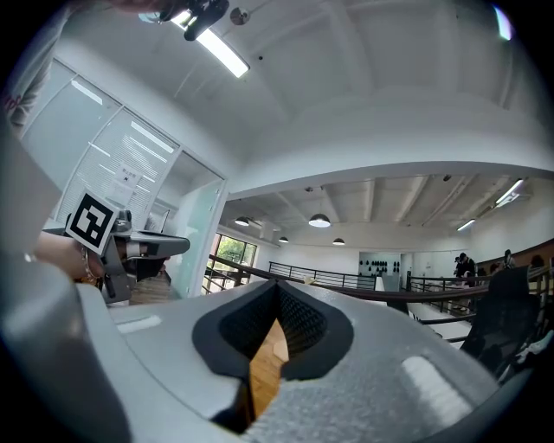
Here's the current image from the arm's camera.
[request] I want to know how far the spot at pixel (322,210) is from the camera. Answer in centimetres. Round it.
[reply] I'd estimate 557 centimetres.
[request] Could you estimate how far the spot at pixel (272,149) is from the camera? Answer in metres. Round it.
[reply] I'd say 2.19 metres.
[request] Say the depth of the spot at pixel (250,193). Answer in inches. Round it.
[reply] Approximately 86 inches.
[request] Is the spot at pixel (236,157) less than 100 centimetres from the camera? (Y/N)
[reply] N.
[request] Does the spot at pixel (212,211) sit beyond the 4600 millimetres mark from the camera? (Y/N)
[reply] N.
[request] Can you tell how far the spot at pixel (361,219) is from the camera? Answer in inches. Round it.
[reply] About 224 inches.
